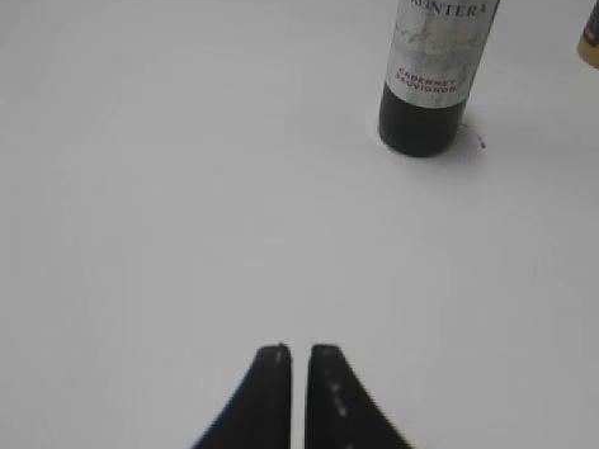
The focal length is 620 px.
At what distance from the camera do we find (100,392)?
1.151 feet

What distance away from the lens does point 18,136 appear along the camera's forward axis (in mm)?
479

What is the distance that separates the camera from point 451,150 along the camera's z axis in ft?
1.58

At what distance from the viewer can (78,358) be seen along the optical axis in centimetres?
36.3

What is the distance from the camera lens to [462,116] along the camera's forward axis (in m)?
0.51

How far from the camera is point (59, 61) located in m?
0.54

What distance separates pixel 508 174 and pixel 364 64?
0.16 metres

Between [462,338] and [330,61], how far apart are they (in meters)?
0.28

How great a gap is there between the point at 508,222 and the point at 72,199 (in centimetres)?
30.6

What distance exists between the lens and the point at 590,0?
61.6 cm

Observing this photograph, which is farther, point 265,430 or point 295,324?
point 295,324

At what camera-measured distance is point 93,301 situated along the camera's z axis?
0.39 metres

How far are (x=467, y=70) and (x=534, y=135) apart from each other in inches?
4.50

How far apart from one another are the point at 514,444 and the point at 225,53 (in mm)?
387

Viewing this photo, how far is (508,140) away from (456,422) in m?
0.24

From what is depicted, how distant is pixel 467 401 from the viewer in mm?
354

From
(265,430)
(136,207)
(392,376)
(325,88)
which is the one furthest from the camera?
(325,88)

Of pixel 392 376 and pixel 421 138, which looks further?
pixel 421 138

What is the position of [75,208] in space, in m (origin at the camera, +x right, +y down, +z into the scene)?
(-0.157, -0.011, 0.435)

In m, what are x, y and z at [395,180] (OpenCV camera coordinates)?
(0.070, -0.032, 0.459)

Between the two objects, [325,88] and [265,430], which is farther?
[325,88]

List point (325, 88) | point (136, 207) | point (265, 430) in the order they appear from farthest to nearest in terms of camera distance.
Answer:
point (325, 88)
point (136, 207)
point (265, 430)

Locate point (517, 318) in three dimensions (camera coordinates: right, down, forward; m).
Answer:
(0.134, 0.058, 0.389)
